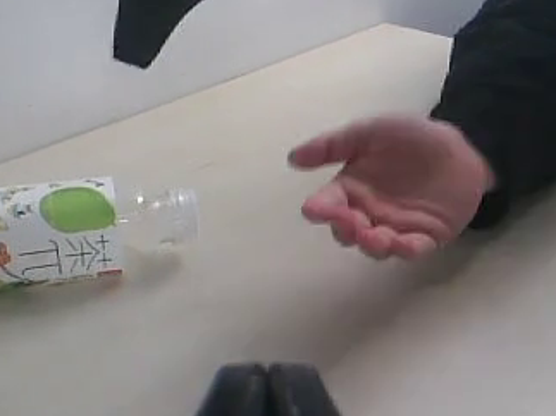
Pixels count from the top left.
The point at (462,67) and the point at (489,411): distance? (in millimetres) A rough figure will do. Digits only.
297
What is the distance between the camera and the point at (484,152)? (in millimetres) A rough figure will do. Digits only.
596
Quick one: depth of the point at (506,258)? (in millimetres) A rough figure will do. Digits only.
610
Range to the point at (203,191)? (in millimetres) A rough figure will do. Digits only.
713
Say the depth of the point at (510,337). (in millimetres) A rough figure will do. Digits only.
530
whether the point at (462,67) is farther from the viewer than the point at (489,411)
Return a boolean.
true
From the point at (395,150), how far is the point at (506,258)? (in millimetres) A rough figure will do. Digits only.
143
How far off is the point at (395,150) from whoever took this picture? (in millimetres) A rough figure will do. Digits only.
527
